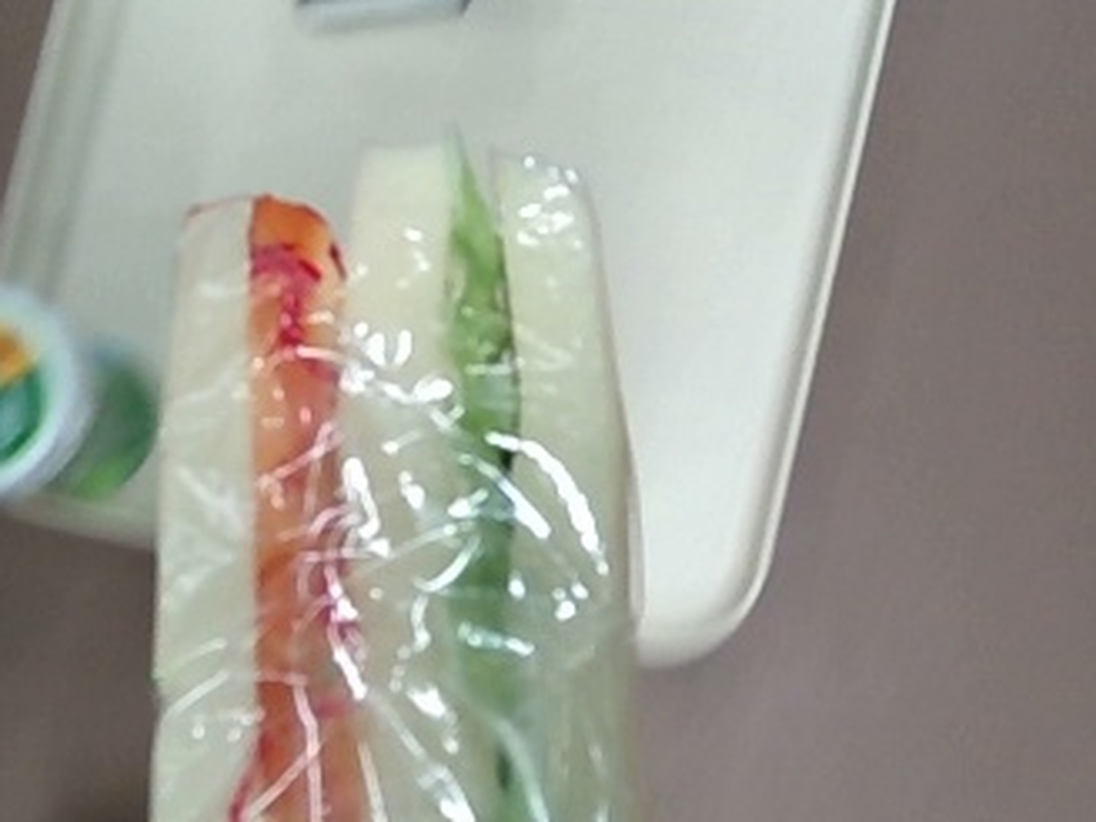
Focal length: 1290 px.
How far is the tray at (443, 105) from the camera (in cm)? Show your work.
Actual size: about 27.1 cm
Endpoints: (54, 19), (847, 196)
Size in the image = sqrt((847 - 54)^2 + (196 - 19)^2) = 813 px
Depth = focal length * actual size / size in the image = 1290 * 27.1 / 813 = 43.0 cm
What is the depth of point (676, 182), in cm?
42.4
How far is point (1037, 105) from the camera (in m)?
0.424
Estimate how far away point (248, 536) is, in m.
0.129
